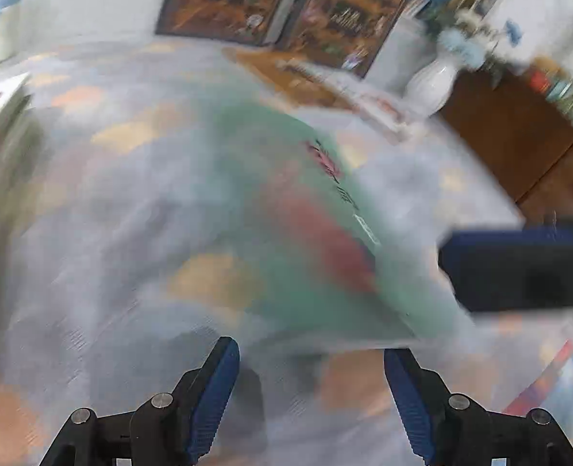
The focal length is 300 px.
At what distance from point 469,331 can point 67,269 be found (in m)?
0.282

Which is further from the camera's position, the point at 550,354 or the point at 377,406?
the point at 550,354

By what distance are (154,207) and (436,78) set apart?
60.9cm

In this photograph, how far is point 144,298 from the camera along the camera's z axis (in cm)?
13.5

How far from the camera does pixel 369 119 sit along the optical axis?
15.44 inches

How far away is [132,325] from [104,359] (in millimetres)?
23

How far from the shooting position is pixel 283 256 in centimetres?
17.7

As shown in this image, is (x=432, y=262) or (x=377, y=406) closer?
(x=377, y=406)

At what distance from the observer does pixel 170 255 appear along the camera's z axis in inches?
6.12

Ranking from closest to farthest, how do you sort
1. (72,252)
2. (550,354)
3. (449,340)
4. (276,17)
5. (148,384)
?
(148,384)
(72,252)
(449,340)
(550,354)
(276,17)

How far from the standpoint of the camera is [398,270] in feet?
0.702

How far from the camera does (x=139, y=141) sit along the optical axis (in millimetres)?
205

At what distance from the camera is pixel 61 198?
15.0cm

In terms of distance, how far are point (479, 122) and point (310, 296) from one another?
657mm

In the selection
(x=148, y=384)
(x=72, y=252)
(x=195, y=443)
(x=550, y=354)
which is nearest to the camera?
(x=195, y=443)

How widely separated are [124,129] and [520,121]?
69.4cm

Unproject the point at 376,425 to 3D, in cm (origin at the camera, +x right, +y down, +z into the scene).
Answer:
(4.8, 10.2, 13.0)

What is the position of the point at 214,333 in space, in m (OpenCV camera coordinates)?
(-0.036, 0.048, 0.136)

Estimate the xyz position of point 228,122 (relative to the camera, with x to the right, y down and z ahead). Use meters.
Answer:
(-0.054, -0.102, 0.257)

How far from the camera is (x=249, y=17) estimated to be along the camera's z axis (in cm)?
42.8

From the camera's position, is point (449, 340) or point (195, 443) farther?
point (449, 340)

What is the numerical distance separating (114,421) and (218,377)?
4.0 cm

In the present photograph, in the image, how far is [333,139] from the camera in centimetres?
30.1
